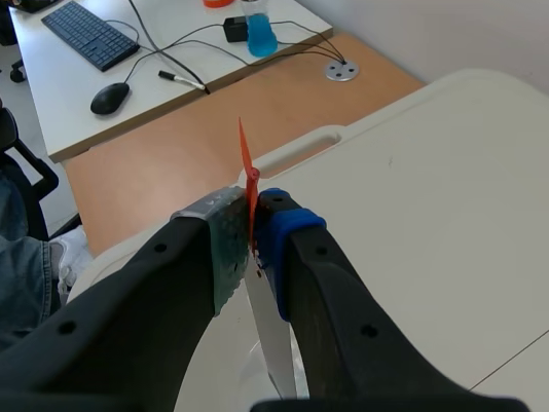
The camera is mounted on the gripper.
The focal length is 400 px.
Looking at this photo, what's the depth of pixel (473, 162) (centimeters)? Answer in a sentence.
I'd say 39.8 centimetres.
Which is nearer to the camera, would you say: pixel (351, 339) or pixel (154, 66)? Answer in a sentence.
Pixel (351, 339) is nearer the lens.
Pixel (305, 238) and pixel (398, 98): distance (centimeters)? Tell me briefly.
Roughly 77.7 centimetres in a straight line.
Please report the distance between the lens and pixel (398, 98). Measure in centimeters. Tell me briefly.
Approximately 79.9 centimetres.
